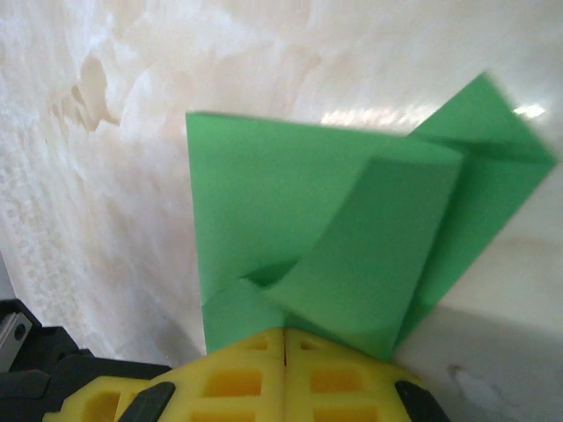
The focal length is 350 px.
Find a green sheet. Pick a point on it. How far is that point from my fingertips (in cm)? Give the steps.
Where the fingertips would meet: at (284, 345), depth ≈ 9.3 cm
Green sheet: at (335, 233), depth ≈ 7.1 cm
Forward = object depth - fingertip depth = 7.1 - 9.3 = -2.2 cm
Right of the fingertips ≈ 1.0 cm
Down from the fingertips ≈ -3.1 cm
Total distance = √(forward² + right² + down²) = √((-2.2)² + 1.0² + (-3.1)²) = 3.9 cm
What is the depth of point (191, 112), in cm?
9.6
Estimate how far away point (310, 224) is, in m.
0.075
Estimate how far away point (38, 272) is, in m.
0.353
